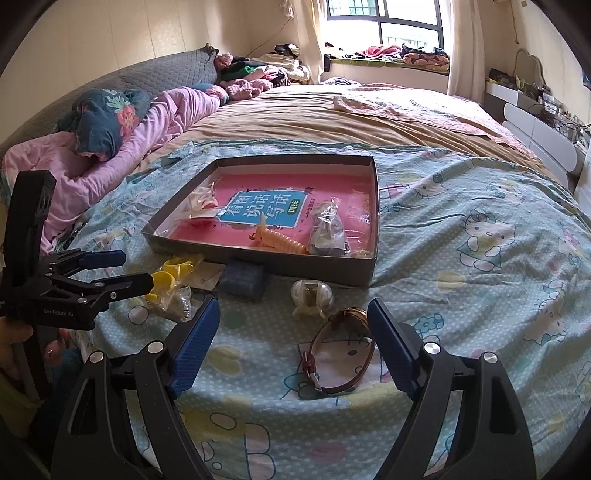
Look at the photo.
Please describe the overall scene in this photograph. The photograph shows a bedroom in daylight, with a bed covered by a pale blue-green patterned cloth and heaped bedding near the headboard. A shallow dark box with a pink interior and several small items rests on the bed, while other small objects lie in front of it. Black and blue gripper parts appear in the foreground, and a window and a white dresser are visible in the background.
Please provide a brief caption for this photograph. Robot gripper above a cluttered bed
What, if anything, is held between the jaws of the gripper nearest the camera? The jaws are open and hold nothing.
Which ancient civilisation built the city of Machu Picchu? Machu Picchu was built by the Inca civilisation in the fifteenth century.
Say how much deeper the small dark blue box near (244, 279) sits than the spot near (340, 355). 46 mm
